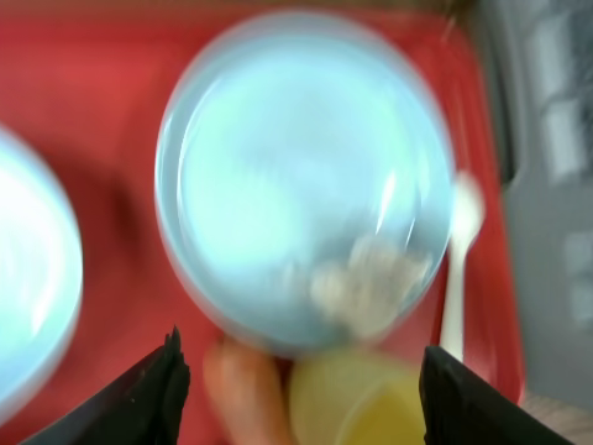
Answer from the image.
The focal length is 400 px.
**Question:** Depth to point (441,397), please. Round it.
**Answer:** 3 inches.

**Question:** Any idea how far point (397,272) is from point (509,63)? Round it.
**Answer:** 6 inches.

**Question:** Give me the depth of point (216,292). Round it.
**Answer:** 8 inches.

**Question:** Compute the depth difference, point (519,319) minus point (135,55). Round it.
**Answer:** 3 inches.

**Question:** Distance of point (509,63) from the lens? Round it.
**Answer:** 10 inches.

**Question:** the camera and point (552,225) less than 17 inches apart?
**Answer:** Yes.

